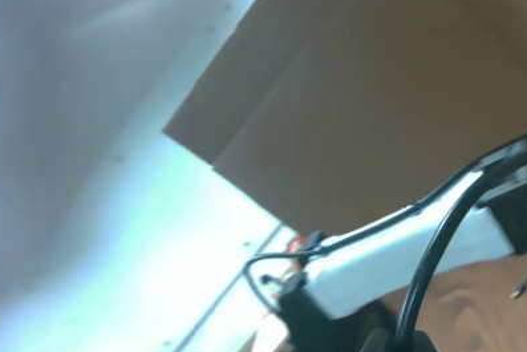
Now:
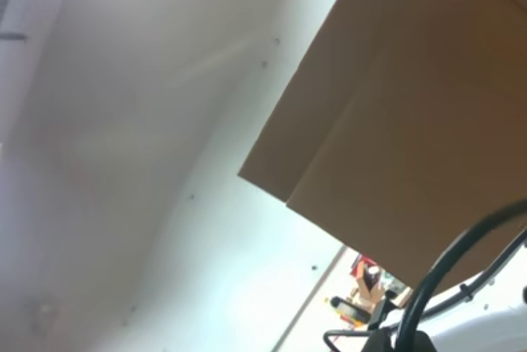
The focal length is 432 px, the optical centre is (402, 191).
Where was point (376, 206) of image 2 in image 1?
[305, 178]
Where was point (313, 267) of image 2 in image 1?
[246, 244]
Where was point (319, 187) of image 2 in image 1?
[248, 154]
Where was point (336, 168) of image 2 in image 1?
[267, 135]
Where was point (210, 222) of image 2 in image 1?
[137, 187]
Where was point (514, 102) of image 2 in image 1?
[450, 90]
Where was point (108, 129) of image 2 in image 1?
[25, 75]
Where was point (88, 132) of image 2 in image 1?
[0, 75]
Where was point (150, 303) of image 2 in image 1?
[61, 268]
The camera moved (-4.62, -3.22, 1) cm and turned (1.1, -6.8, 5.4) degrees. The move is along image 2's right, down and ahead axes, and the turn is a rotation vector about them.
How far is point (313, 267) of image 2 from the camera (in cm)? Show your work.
In image 1: (246, 244)
Lens distortion: small
Corrected for the turn = (246, 244) rotated by (-1.1, 6.8, -5.4) degrees = (307, 262)
Shift in x = 307 - 313 = -6 px, too small to triangulate
Depth by eye ≈ 265.9 cm
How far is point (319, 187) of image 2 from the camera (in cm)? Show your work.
In image 1: (248, 154)
Lens distortion: small
Corrected for the turn = (248, 154) rotated by (-1.1, 6.8, -5.4) degrees = (301, 175)
Shift in x = 301 - 319 = -18 px
Pixels from centre = 301 - 402 = -101 px
Depth = (focal length · move right - pixels from centre · move ahead) / shift = (432 · (-4.62) - (-101) · 1) / (-18) = (-1995.84 - (-101)) / (-18) = -1894.84 / (-18) = 105.3 cm
